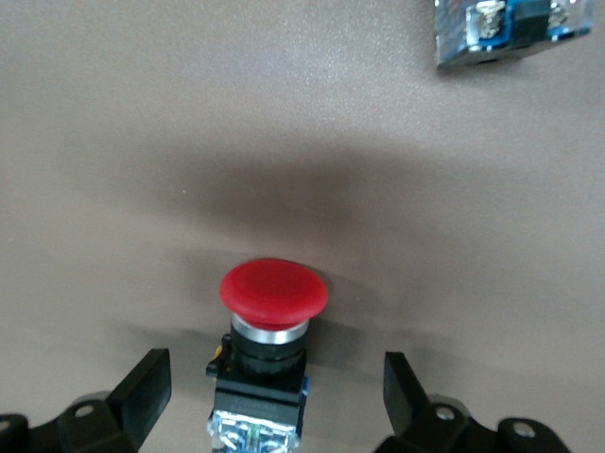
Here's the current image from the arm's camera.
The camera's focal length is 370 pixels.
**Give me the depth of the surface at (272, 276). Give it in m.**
The surface at (272, 276) sits about 0.138 m away.

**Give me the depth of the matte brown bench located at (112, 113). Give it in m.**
The matte brown bench located at (112, 113) sits about 0.139 m away.

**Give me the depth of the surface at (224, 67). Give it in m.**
The surface at (224, 67) sits about 0.131 m away.

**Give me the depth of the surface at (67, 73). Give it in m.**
The surface at (67, 73) sits about 0.136 m away.

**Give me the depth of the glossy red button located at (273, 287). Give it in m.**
The glossy red button located at (273, 287) sits about 0.131 m away.

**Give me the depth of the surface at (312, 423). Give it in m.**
The surface at (312, 423) sits about 0.171 m away.

